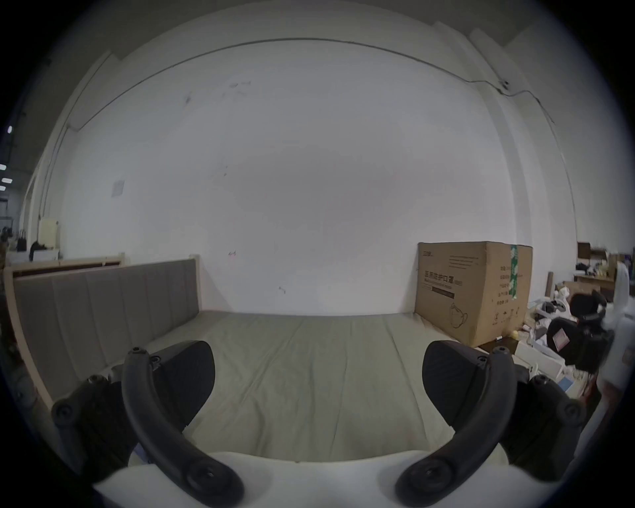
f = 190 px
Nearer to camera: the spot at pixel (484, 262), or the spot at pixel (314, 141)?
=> The spot at pixel (484, 262)
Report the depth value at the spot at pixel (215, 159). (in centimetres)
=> 109.7 centimetres
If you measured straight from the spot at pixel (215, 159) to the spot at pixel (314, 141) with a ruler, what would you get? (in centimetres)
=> 70.7 centimetres
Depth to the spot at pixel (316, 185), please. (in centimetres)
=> 115.5 centimetres
